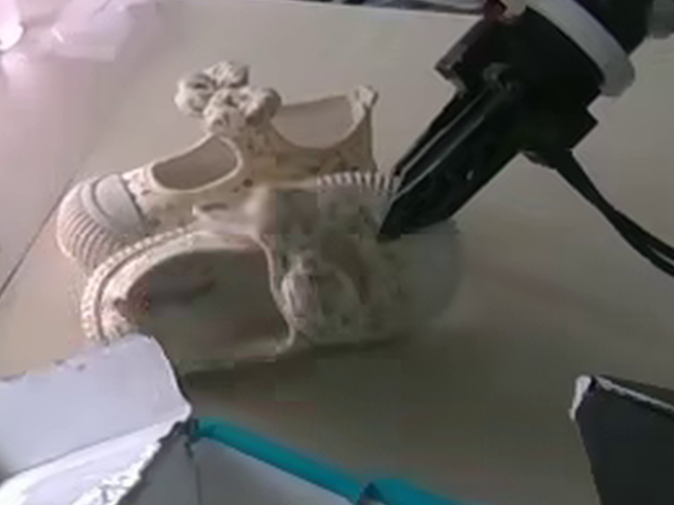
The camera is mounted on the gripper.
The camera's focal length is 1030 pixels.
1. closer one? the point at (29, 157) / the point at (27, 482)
the point at (27, 482)
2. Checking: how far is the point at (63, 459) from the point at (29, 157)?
27.0 cm
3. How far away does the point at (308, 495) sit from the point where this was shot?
30.0 cm
